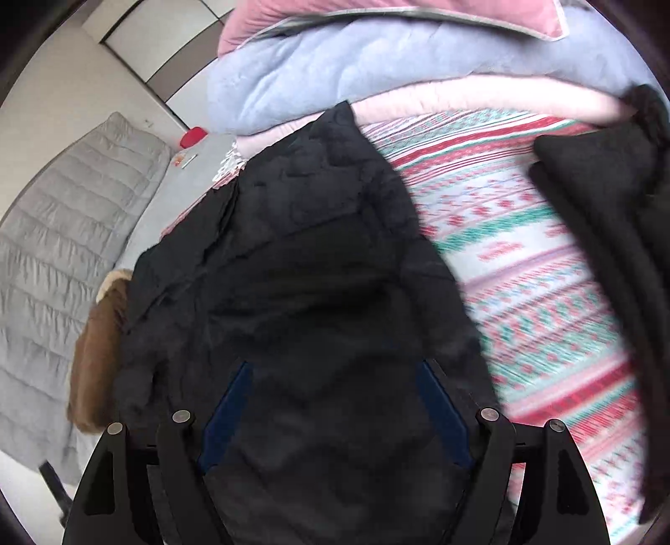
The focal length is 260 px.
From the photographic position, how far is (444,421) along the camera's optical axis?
0.079 metres

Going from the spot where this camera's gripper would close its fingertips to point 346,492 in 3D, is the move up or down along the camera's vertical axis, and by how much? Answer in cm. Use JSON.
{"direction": "down", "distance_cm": 9.5}

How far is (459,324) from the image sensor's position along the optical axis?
170 mm

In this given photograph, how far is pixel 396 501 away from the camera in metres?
0.121

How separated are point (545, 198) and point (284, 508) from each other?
0.357 metres

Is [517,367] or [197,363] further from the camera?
[197,363]

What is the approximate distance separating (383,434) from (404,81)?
1.404ft

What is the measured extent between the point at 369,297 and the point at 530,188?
21.0 centimetres

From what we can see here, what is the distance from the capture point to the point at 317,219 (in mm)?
278

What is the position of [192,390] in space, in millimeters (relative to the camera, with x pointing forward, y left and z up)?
(236, 153, -106)

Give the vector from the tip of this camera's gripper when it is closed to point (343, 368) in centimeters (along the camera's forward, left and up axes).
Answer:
(5.1, -0.6, -1.8)

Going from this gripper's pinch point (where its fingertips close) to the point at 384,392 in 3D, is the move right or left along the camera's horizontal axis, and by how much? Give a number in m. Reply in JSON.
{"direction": "right", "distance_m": 0.032}

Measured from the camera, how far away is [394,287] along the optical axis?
0.659 ft

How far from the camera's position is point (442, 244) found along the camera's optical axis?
0.222m

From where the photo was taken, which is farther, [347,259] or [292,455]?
[347,259]

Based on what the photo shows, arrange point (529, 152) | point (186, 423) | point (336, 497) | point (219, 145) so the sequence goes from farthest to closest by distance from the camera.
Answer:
point (219, 145)
point (529, 152)
point (336, 497)
point (186, 423)

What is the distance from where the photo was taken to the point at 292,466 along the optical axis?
152 mm

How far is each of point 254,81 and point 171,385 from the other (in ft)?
1.672

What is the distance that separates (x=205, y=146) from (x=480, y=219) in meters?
1.308

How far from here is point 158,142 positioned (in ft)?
3.677

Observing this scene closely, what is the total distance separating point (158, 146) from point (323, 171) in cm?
151.7

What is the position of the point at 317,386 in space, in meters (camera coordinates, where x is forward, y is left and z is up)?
(0.179, 0.012, -0.068)

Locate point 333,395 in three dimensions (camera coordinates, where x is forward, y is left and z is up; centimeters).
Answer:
(17.2, 0.0, -7.2)

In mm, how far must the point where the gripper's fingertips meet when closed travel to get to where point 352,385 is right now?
52

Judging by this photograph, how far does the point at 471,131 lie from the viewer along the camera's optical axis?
0.872 feet

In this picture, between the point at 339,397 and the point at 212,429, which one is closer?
the point at 212,429

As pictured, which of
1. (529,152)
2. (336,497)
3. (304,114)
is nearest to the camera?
(336,497)
